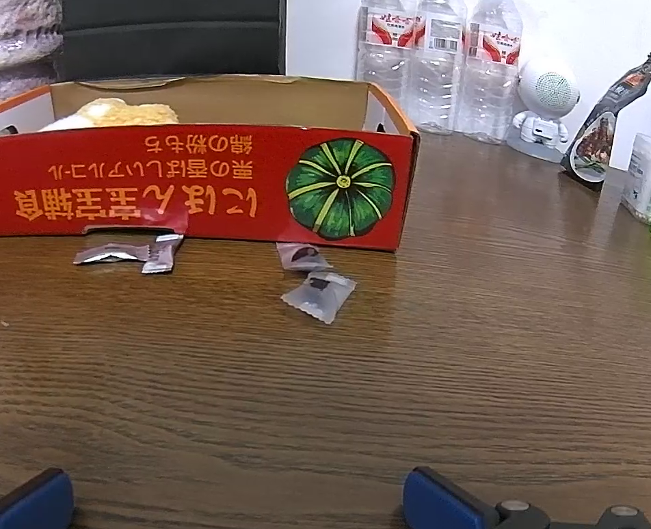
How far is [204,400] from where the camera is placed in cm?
18.2

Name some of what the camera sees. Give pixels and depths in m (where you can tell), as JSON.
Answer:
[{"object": "red box", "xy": [163, 196], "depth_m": 0.283}, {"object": "clear packet", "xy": [317, 293]}]

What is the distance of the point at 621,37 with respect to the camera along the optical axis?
587 mm

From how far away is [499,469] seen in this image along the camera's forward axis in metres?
0.167

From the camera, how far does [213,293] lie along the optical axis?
0.248m

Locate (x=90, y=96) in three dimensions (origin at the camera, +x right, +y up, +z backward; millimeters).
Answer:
(-230, 183, -464)

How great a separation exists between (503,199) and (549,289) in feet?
0.507

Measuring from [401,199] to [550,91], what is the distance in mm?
425

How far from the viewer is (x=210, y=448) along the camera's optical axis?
162 mm

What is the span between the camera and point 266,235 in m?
0.297

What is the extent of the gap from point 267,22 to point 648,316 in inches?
17.82

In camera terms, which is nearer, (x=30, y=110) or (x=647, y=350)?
(x=647, y=350)

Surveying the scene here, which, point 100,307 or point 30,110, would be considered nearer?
point 100,307

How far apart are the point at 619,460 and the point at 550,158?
52.1 cm

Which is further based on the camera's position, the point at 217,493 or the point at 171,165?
the point at 171,165

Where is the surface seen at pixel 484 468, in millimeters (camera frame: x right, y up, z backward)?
(59, -70, -166)

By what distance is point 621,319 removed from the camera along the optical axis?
27.5 cm

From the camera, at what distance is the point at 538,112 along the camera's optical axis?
60.9 cm
